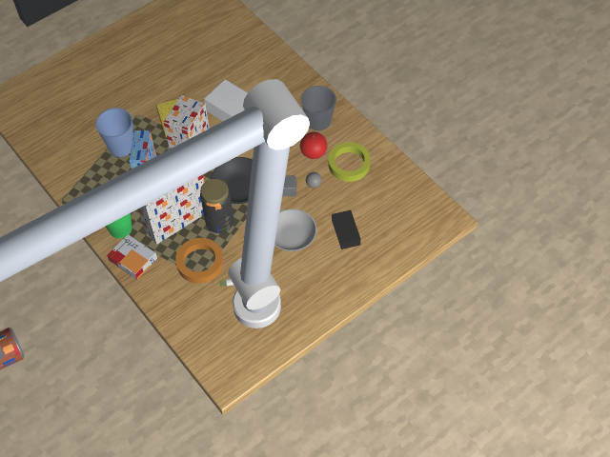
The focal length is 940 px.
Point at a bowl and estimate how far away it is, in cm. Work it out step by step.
Location: (294, 230)
Opposite edges: (293, 251), (299, 209)
Size in the image = √((299 - 293)² + (251 - 209)²) = 42 px
Actual size ≈ 10.5 cm
Distance from the camera = focal length · actual size / size in the image = 940 · 10.5 / 42 = 235.0 cm
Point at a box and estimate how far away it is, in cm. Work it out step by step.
Location: (132, 256)
Opposite edges: (116, 245), (148, 268)
Size in the image = √((148 - 116)² + (268 - 245)²) = 39 px
Actual size ≈ 9.6 cm
Distance from the camera = focal length · actual size / size in the image = 940 · 9.6 / 39 = 231.4 cm
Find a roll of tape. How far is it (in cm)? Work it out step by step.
Location: (195, 246)
Opposite edges: (178, 266), (222, 254)
Size in the image = √((222 - 178)² + (266 - 254)²) = 46 px
Actual size ≈ 10.6 cm
Distance from the camera = focal length · actual size / size in the image = 940 · 10.6 / 46 = 216.6 cm
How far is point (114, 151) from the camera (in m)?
2.37
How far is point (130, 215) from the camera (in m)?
2.22
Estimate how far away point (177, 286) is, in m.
2.19
